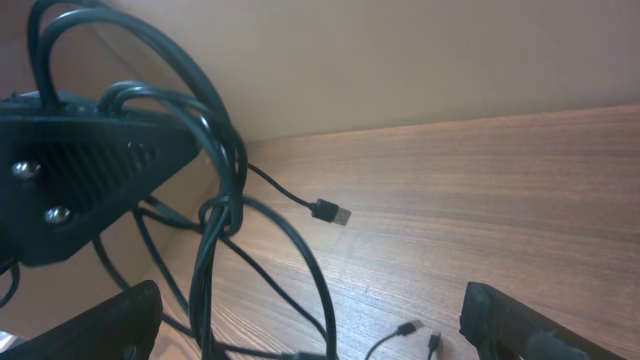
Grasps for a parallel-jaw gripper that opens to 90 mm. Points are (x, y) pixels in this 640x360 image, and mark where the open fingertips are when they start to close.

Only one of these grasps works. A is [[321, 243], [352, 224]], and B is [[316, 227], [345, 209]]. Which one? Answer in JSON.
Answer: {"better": "B", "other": "misses"}

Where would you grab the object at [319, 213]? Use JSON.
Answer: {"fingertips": [[328, 199], [329, 232]]}

